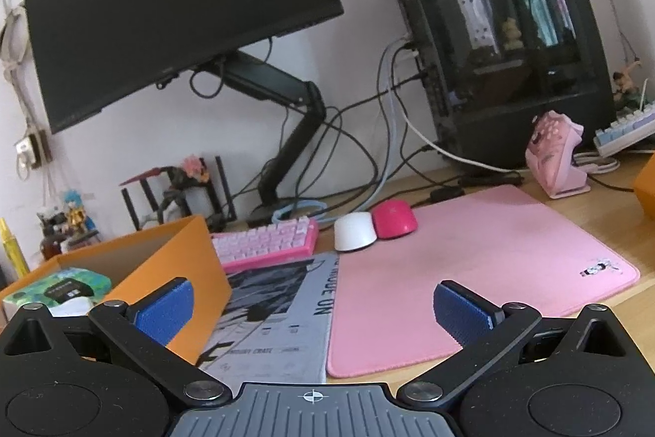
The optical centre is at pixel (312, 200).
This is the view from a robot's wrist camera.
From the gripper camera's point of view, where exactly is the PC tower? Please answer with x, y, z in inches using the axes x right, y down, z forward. (13.0, -9.8, 21.9)
